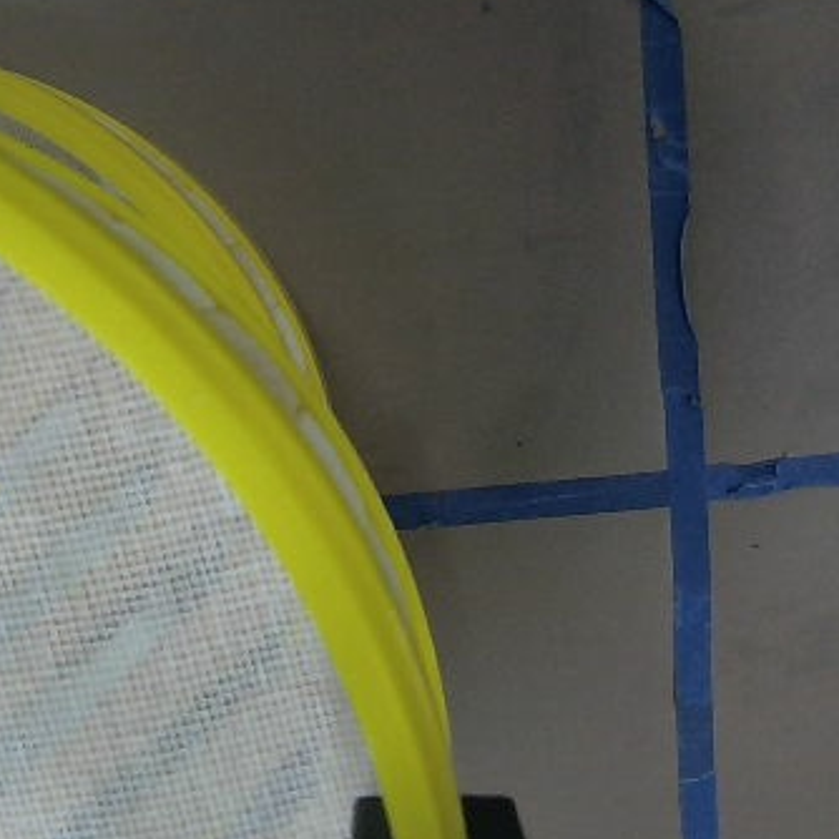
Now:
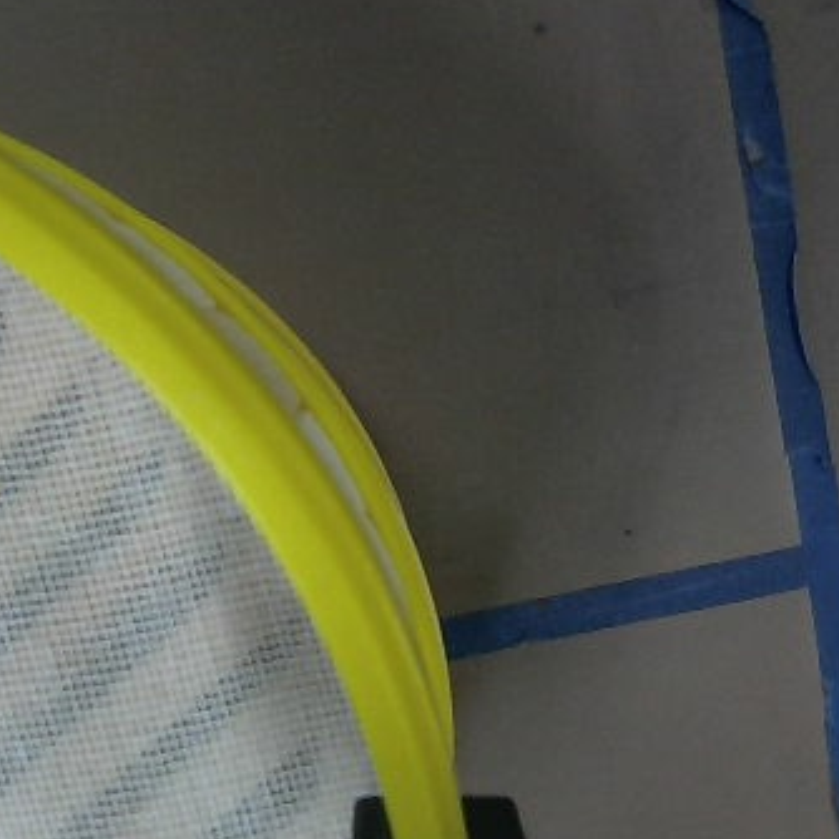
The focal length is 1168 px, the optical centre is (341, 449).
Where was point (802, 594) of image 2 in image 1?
[664, 512]
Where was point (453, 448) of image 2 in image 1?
[379, 357]
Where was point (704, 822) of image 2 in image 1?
[562, 696]
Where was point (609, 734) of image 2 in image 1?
[488, 612]
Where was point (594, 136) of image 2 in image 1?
[523, 104]
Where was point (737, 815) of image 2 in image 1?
[590, 693]
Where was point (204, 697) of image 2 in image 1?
moved
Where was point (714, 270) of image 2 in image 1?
[615, 228]
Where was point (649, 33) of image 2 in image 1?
[578, 20]
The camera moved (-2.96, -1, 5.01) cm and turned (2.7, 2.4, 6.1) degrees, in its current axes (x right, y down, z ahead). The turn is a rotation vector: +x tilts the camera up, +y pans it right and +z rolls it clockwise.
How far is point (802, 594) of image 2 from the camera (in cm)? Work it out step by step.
Match in image 1: (664, 512)
Lens distortion: small
Corrected for the turn = (664, 512) rotated by (-2.7, -2.4, -6.1) degrees = (621, 534)
Shift in x = 621 - 802 = -181 px
Pixels from centre = 621 - 341 = 280 px
Depth = (focal length * move right - pixels from centre * move ahead) / shift = (1168 * (-2.96) - 280 * 5.01) / (-181) = (-3457.28 - 1402.8) / (-181) = -4860.08 / (-181) = 26.9 cm
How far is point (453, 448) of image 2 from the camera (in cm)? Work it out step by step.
Match in image 1: (379, 357)
Lens distortion: small
Corrected for the turn = (379, 357) rotated by (-2.7, -2.4, -6.1) degrees = (323, 411)
Shift in x = 323 - 453 = -130 px
Pixels from centre = 323 - 341 = -18 px
Depth = (focal length * move right - pixels from centre * move ahead) / shift = (1168 * (-2.96) - (-18) * 5.01) / (-130) = (-3457.28 - (-90.18)) / (-130) = -3367.1 / (-130) = 25.9 cm
